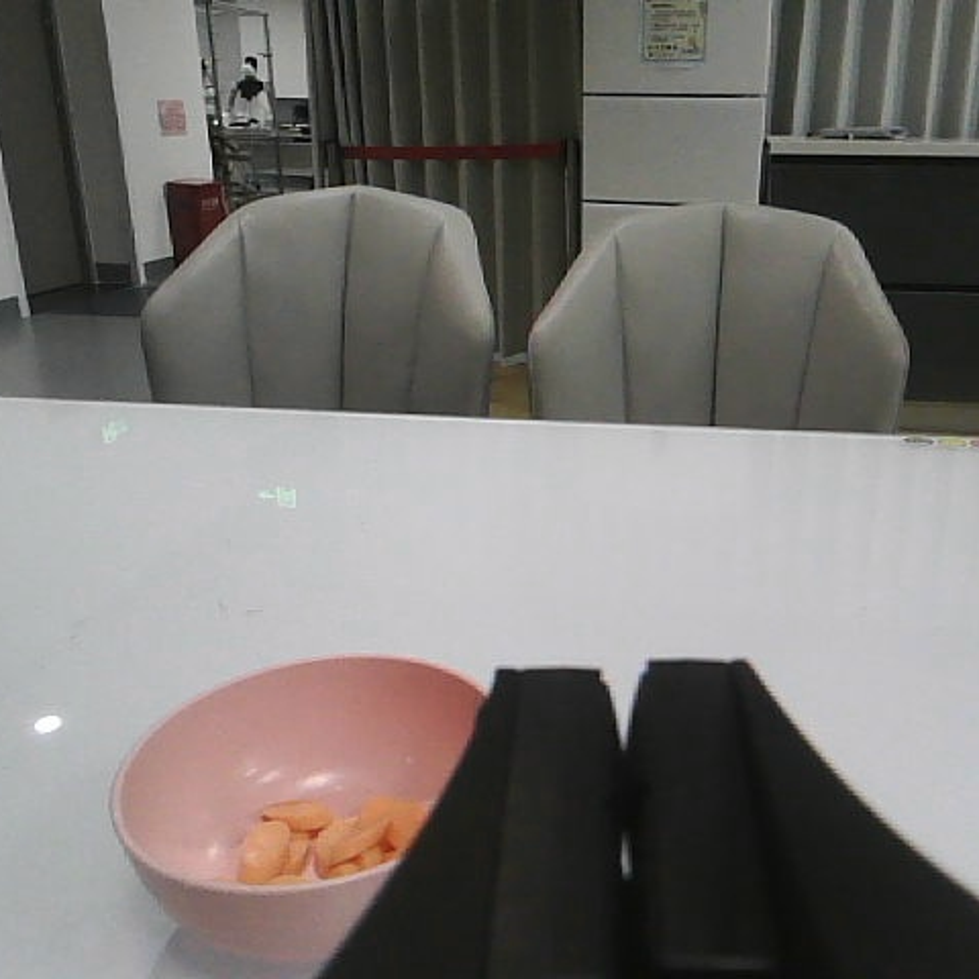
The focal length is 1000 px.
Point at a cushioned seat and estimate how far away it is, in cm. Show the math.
Pixel: (341, 296)
Opposite edges: (158, 291), (489, 303)
Apparent size = √((489 - 158)² + (303 - 291)²) = 331 px
Physical size ≈ 43.9 cm
Distance from the camera = focal length · physical size / apparent size = 1000 · 43.9 / 331 = 132.6 cm
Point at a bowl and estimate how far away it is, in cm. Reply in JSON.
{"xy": [341, 733], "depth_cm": 41.4}
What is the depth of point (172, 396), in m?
1.35
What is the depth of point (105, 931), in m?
0.35
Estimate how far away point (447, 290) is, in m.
1.34
